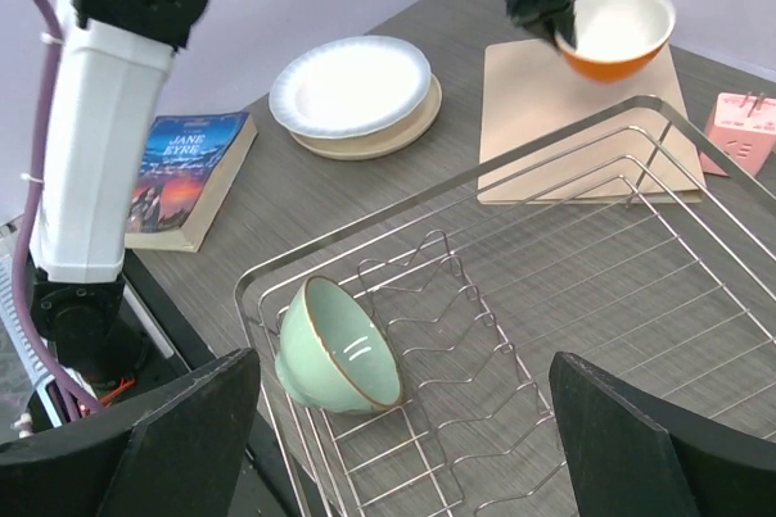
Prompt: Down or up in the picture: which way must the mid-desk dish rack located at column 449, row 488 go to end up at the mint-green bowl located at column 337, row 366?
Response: up

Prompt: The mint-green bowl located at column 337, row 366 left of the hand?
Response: yep

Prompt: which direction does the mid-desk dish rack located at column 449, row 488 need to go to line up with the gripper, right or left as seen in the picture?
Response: left

